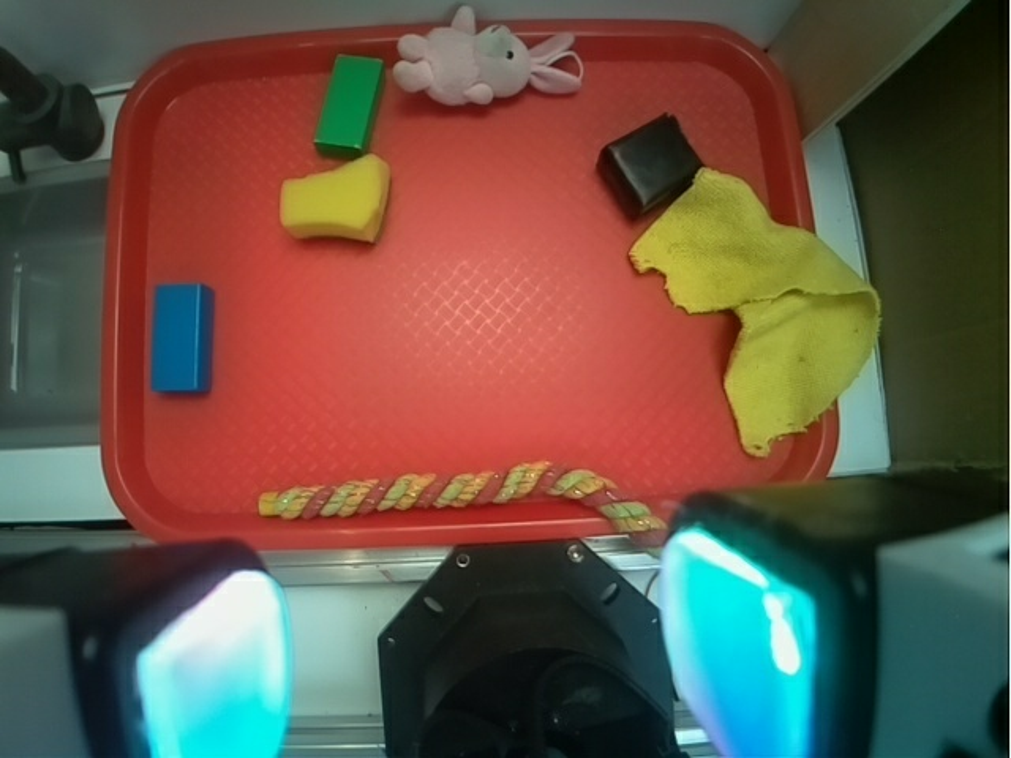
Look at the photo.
- gripper aperture needed for the blue block at pixel 184,338, in cm?
- Roughly 3.5 cm.
- Please estimate the real-world length of the blue block at pixel 184,338, taking its longest visible dimension. Report lengths in cm.
- I'd put the blue block at pixel 184,338 at 6.4 cm.
- please estimate depth for the red tray at pixel 473,379
Report lengths in cm.
- Around 30.6 cm.
